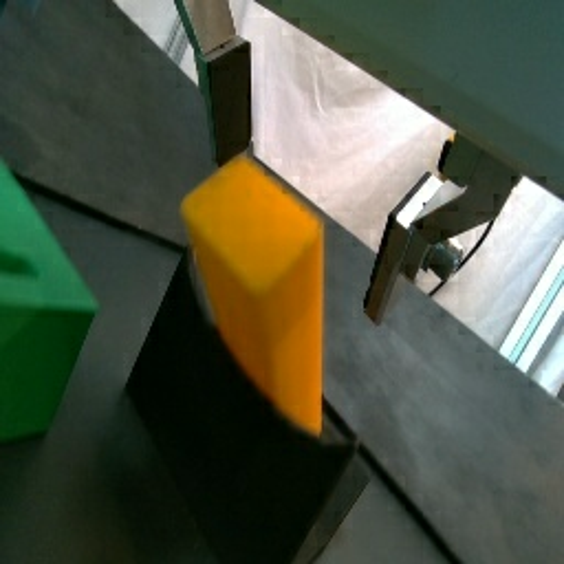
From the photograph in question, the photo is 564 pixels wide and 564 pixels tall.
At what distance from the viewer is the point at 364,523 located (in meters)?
0.256

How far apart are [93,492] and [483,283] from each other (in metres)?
0.546

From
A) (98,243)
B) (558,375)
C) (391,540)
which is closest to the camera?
(391,540)

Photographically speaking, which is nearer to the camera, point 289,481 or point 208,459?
point 289,481

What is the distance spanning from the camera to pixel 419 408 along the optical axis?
370mm

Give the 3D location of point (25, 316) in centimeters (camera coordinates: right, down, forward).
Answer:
(-8.6, 0.8, 11.8)

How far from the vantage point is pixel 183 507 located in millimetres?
166

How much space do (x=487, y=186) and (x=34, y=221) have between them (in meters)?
0.183

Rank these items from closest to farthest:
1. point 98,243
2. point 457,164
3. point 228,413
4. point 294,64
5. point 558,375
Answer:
point 457,164
point 228,413
point 98,243
point 558,375
point 294,64

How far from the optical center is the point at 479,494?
0.324 m

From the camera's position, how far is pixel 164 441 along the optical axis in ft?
0.598

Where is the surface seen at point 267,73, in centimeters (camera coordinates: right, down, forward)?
(-1.8, -37.2, 80.8)

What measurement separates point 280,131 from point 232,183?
2.209ft

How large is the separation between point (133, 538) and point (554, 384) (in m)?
0.509

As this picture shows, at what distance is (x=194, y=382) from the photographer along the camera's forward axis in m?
0.177

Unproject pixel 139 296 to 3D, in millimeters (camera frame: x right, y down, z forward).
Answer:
(-119, 8, 302)

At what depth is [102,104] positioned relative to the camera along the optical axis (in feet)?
1.250

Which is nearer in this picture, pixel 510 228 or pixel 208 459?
pixel 208 459

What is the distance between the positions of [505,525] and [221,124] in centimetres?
35.7

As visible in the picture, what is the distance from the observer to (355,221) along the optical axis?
24.30 inches

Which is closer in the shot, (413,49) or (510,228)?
(413,49)

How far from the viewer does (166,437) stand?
0.182 meters

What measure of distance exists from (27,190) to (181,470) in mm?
265
